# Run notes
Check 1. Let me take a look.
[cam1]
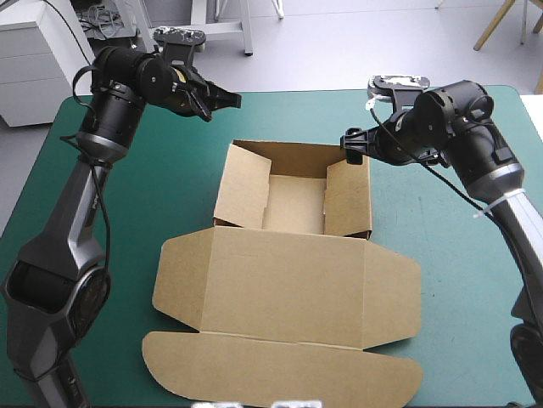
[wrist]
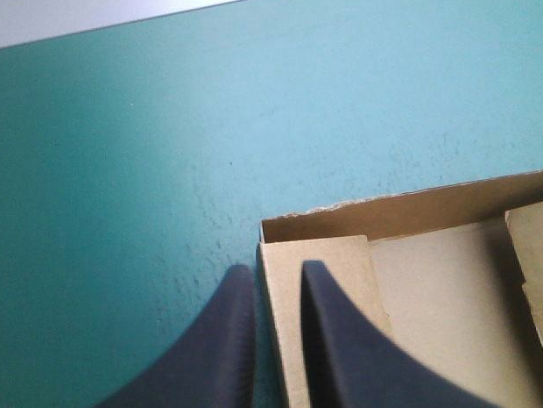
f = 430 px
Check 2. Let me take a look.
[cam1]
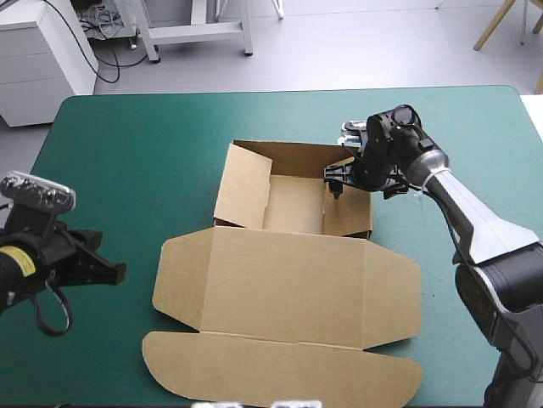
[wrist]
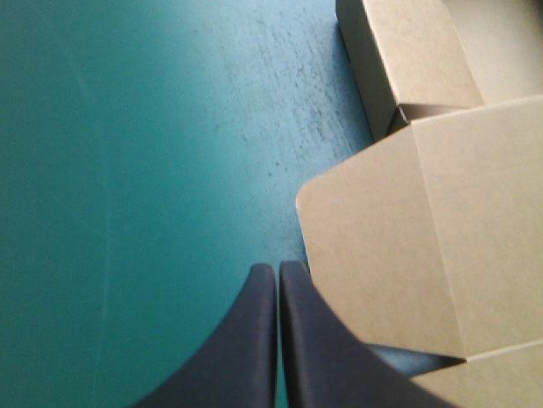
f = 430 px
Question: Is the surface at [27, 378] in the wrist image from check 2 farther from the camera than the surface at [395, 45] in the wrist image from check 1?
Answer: no

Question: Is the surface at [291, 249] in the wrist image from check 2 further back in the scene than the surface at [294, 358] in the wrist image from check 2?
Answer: yes

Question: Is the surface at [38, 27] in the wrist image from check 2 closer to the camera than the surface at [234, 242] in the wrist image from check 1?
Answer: no

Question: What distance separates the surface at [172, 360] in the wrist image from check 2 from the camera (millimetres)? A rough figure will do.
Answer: 379mm

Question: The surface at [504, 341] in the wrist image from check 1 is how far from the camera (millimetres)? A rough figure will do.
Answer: 387mm

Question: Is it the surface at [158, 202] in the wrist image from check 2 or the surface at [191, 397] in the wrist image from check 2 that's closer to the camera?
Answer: the surface at [191, 397] in the wrist image from check 2

